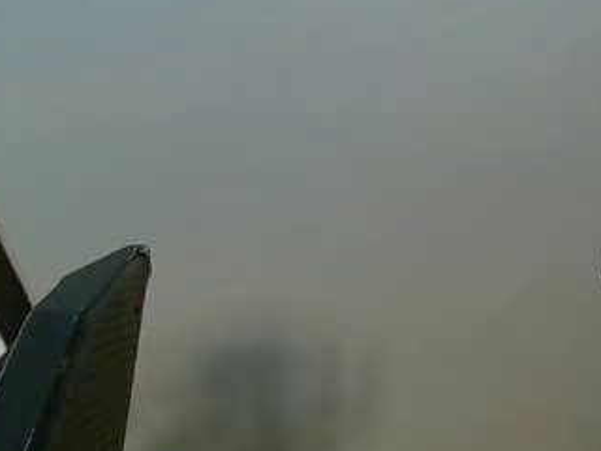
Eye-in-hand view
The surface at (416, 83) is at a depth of thirty-five centimetres.
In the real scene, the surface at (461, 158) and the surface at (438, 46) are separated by eight centimetres, point to point.
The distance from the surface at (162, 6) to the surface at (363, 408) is thirty-seven centimetres.
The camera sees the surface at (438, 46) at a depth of thirty-four centimetres.
